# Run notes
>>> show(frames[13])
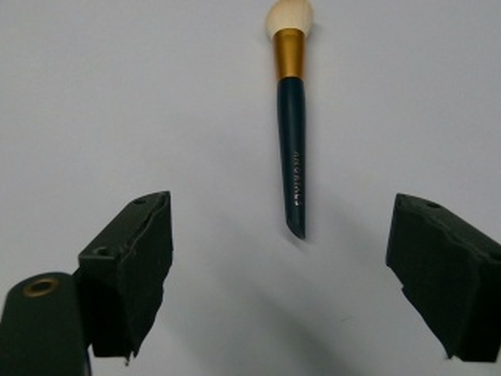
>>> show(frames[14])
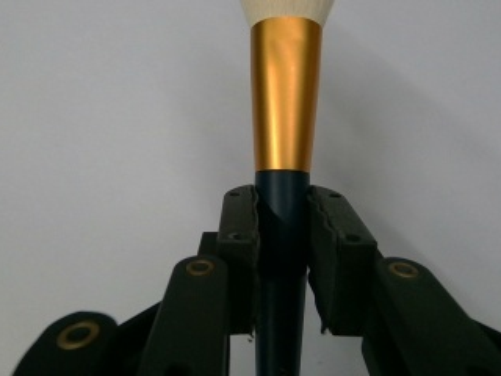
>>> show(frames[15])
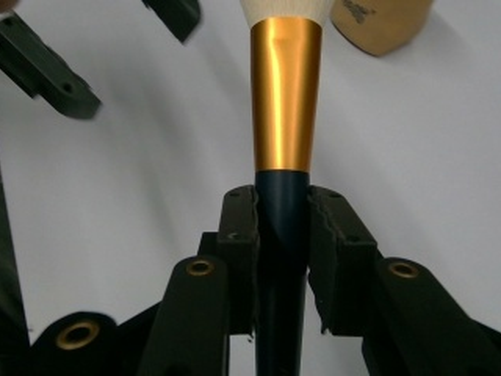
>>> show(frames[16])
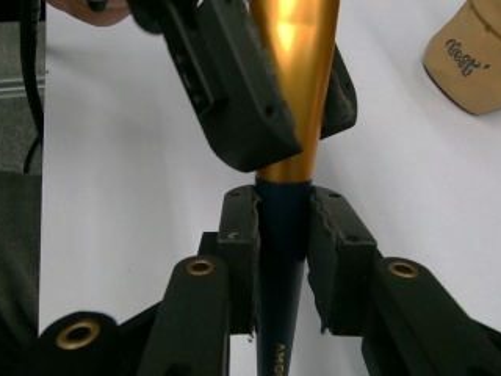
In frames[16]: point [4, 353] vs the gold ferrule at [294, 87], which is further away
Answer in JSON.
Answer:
{"estimate": "point [4, 353]"}
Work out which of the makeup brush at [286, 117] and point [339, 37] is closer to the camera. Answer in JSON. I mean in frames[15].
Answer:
{"estimate": "makeup brush at [286, 117]"}
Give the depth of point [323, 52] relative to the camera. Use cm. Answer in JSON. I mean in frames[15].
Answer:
{"estimate_cm": 30.1}
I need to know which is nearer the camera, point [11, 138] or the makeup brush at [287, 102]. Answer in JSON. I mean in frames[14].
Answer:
{"estimate": "makeup brush at [287, 102]"}
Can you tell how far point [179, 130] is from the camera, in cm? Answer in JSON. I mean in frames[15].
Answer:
{"estimate_cm": 26.0}
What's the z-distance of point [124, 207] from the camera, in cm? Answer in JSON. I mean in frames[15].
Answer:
{"estimate_cm": 23.2}
